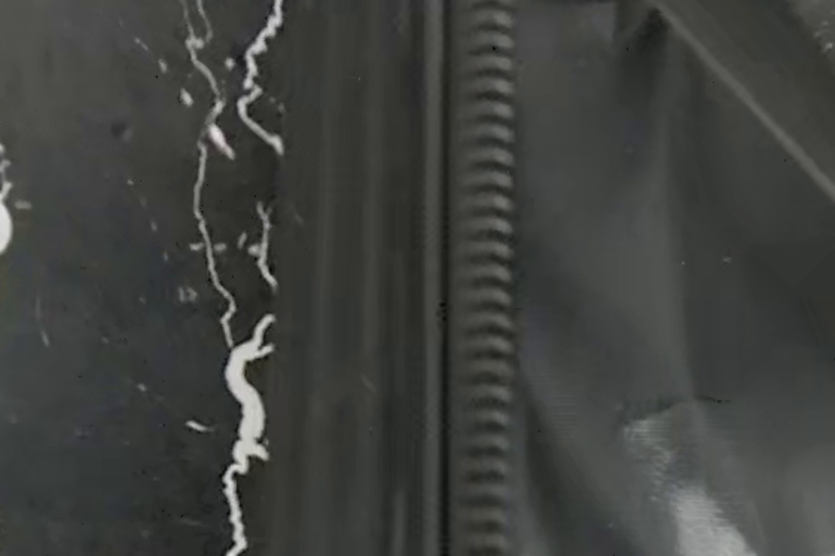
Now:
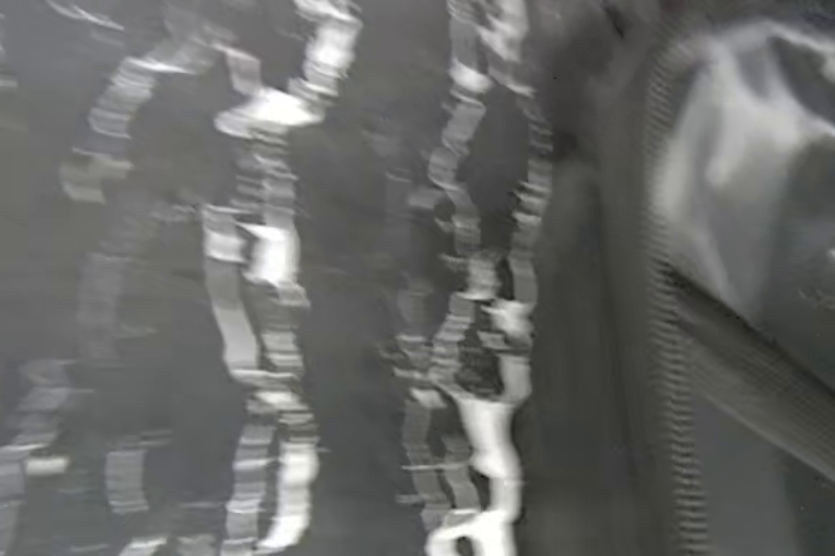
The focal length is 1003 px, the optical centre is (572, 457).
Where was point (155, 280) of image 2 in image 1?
out of view
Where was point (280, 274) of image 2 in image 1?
out of view
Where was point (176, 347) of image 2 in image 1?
out of view
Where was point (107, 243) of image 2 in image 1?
out of view
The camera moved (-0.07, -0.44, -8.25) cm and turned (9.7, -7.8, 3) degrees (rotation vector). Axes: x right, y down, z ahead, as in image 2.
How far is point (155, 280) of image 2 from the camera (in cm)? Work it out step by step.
In image 1: out of view, so can't triangulate
Depth by eye ≈ 24.7 cm
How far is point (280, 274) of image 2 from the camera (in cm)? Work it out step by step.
In image 1: out of view, so can't triangulate
Depth by eye ≈ 25.9 cm
